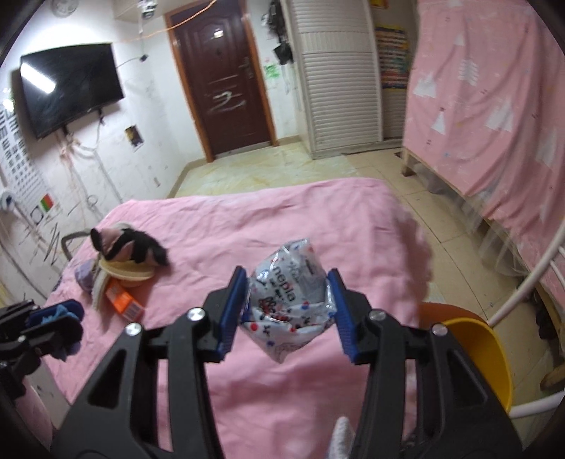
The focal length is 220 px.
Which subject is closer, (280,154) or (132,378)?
(132,378)

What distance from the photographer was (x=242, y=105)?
220.5 cm

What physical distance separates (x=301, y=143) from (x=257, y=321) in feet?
8.380

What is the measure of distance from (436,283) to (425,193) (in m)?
0.796

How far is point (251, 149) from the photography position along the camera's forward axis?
2.557 meters

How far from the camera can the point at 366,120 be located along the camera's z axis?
6.055ft

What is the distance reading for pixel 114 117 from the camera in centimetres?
113.0

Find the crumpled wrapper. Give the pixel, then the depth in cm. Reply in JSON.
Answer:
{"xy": [291, 303], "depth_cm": 10.1}

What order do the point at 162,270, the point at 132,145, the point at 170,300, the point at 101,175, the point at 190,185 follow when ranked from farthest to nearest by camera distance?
the point at 190,185 > the point at 132,145 > the point at 101,175 > the point at 162,270 > the point at 170,300

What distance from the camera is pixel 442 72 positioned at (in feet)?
2.728

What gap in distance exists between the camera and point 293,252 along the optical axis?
11.4cm

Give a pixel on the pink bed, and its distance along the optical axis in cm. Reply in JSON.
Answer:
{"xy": [268, 219], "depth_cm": 27.0}

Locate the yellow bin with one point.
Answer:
(473, 357)

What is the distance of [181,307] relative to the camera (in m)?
0.192

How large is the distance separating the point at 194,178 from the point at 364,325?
2.501m

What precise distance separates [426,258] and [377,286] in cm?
13.9

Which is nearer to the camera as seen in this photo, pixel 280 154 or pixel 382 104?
pixel 382 104

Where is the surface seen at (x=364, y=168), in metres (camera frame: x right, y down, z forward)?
(0.685, -0.469, 1.783)

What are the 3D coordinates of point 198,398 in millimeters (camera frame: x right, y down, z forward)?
(-24, 48, 41)

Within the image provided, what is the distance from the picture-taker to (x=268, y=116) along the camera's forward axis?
2.289 meters
